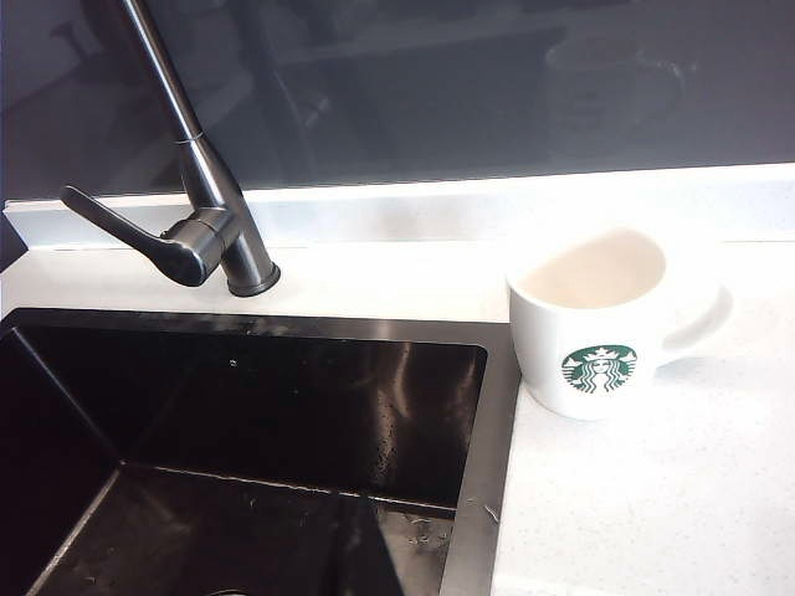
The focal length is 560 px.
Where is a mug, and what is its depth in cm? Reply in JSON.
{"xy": [584, 338], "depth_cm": 28.9}
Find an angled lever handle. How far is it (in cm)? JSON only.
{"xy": [189, 251], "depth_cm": 41.7}
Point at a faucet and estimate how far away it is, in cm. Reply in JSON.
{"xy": [219, 232], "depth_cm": 44.6}
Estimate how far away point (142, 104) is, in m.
0.510
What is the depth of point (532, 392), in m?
0.353
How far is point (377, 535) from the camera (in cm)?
51.8
